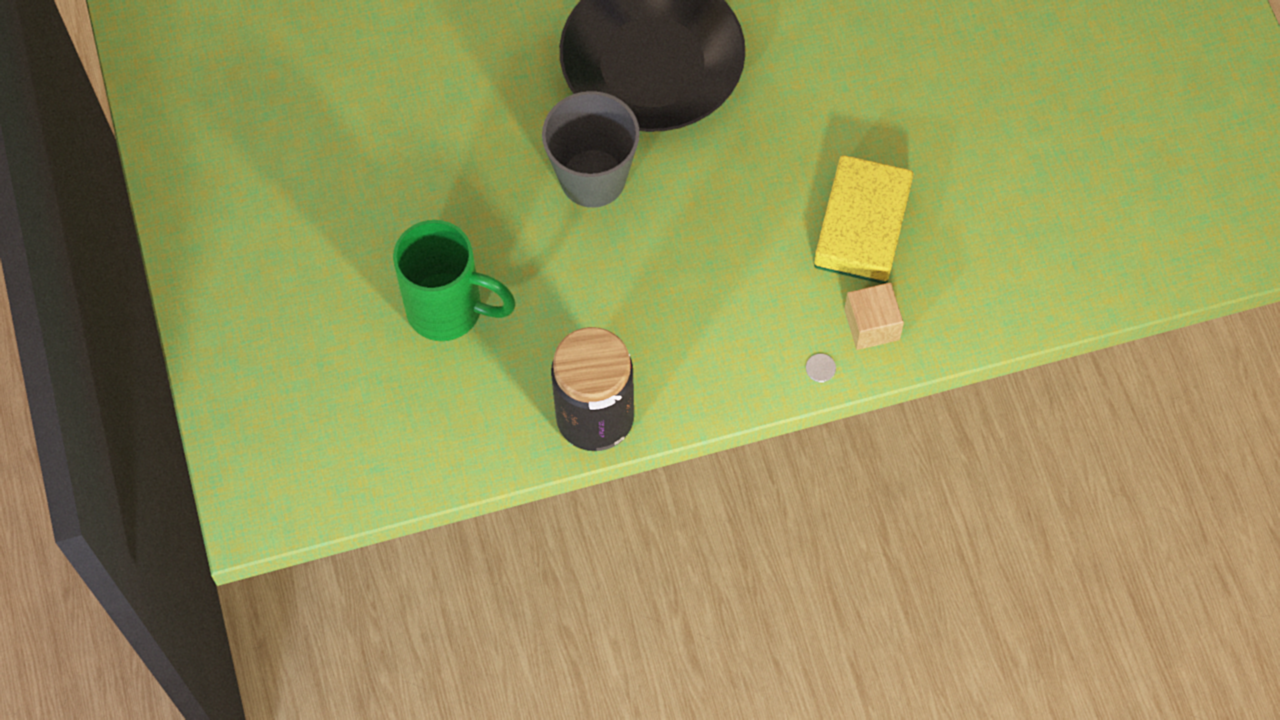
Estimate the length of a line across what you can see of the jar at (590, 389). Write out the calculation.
Physical span ≈ 6.4 cm
Edge pixels: (553, 389), (633, 389)
Span in the image = 633 - 553 = 80 px
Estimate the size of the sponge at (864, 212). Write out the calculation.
Physical span ≈ 10.4 cm
Edge pixels: (849, 275), (876, 163)
Span in the image = sqrt((876 - 849)^2 + (275 - 163)^2) = 115 px
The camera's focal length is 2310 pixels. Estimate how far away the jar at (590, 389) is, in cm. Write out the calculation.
Depth = focal length * physical span / span in the image = 2310 * 6.4 / 80 = 184.8 cm
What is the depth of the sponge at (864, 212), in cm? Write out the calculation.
Depth = focal length * physical span / span in the image = 2310 * 10.4 / 115 = 208.9 cm
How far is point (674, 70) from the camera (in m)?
2.076
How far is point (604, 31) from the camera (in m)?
2.089
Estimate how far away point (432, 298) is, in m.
1.896
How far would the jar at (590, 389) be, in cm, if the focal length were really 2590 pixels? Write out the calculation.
Depth = focal length * physical span / span in the image = 2590 * 6.4 / 80 = 207.2 cm
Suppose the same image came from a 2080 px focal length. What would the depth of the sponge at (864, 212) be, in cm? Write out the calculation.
Depth = focal length * physical span / span in the image = 2080 * 10.4 / 115 = 188.1 cm
